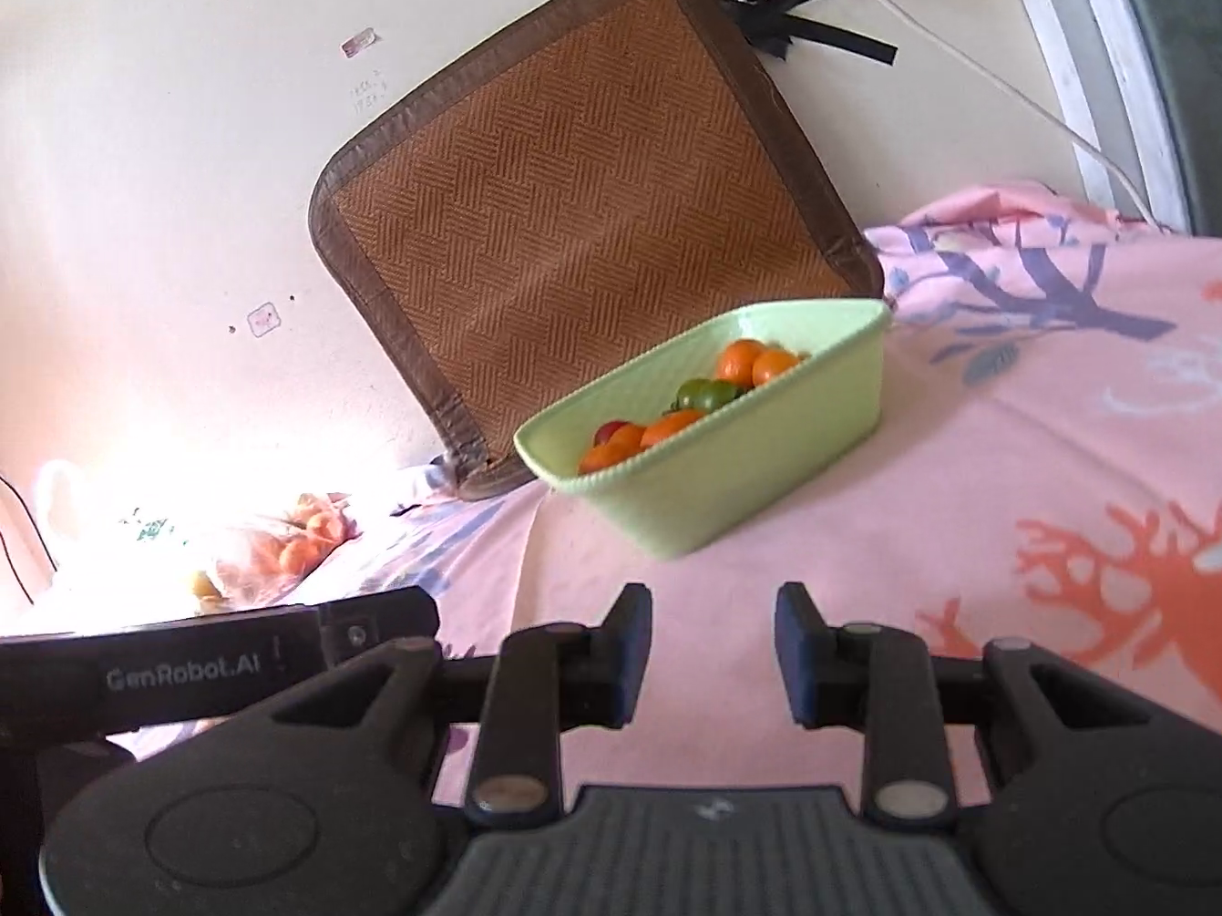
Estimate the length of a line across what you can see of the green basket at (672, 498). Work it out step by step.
True size ~ 14.5 cm
Edges: (584, 499), (885, 329)
Apparent size = sqrt((885 - 584)**2 + (499 - 329)**2) = 346 px
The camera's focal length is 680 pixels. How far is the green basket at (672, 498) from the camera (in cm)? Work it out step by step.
Distance from the camera = focal length * true size / apparent size = 680 * 14.5 / 346 = 28.5 cm
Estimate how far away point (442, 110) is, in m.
0.466
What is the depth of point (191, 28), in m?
0.406
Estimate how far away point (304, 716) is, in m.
0.068
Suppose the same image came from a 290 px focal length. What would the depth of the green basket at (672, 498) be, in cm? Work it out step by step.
Distance from the camera = focal length * true size / apparent size = 290 * 14.5 / 346 = 12.2 cm
